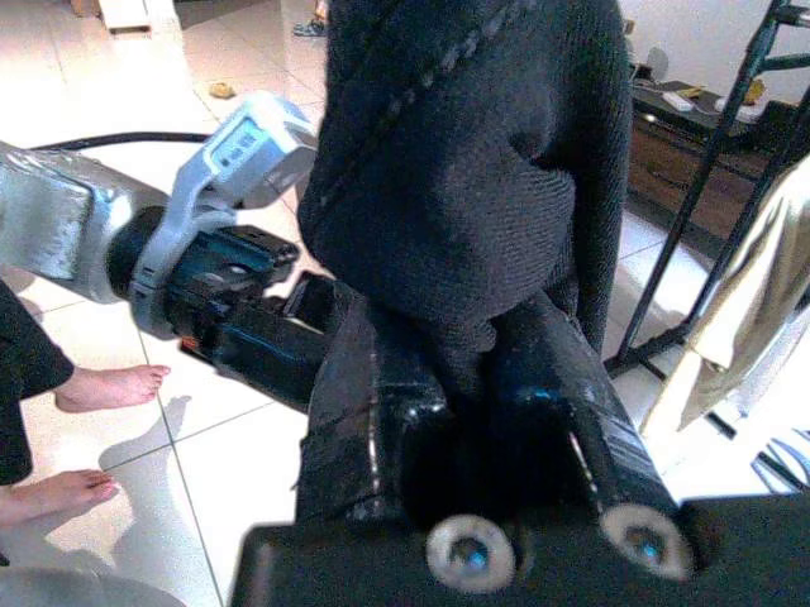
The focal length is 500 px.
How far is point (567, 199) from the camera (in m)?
0.065
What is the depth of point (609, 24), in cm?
6.0
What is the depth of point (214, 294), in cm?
19.1
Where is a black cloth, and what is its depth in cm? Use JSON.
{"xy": [465, 195], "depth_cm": 5.6}
